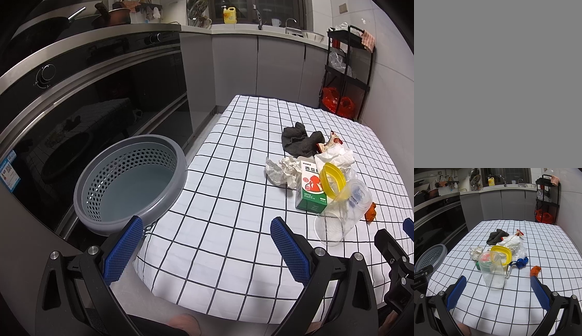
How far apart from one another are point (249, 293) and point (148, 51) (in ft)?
2.46

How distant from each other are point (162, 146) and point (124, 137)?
22.6cm

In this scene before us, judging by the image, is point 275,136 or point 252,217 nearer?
point 252,217

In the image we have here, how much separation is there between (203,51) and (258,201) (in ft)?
3.53

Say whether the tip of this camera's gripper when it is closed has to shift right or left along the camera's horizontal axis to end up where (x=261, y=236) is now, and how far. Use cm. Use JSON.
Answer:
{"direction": "right", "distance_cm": 7.8}

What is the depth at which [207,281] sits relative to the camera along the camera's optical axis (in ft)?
0.55

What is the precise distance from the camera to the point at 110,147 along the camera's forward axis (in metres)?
0.36

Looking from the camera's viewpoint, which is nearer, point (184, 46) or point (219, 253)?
point (219, 253)

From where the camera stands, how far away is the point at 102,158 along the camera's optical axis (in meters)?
0.35

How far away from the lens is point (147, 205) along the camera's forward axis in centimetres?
22.6

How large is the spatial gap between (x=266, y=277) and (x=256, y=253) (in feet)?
0.12

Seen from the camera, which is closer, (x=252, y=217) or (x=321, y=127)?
(x=252, y=217)

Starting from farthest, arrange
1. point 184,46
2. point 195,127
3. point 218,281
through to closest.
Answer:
point 195,127
point 184,46
point 218,281

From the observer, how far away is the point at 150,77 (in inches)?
20.58

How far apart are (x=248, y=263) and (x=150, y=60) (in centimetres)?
70.2

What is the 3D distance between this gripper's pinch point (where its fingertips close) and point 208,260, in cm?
9.8

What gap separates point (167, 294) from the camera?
0.499ft

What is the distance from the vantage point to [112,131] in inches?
17.23

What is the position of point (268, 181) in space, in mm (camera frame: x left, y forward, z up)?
(-113, 278, -15)

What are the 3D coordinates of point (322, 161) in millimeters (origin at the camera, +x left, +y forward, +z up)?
(-235, 262, 25)

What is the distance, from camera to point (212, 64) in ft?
3.40

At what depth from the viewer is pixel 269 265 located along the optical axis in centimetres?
17.3

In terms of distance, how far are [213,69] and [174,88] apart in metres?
0.59

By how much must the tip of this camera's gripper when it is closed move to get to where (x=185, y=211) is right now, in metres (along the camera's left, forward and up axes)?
(0.035, 0.115, -0.027)

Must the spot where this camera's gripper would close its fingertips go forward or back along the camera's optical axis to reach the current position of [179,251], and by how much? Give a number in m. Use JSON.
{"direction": "forward", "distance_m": 0.068}

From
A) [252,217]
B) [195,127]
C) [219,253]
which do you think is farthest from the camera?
[195,127]

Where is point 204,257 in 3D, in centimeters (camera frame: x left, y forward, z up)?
(0.3, 19.0, -11.3)
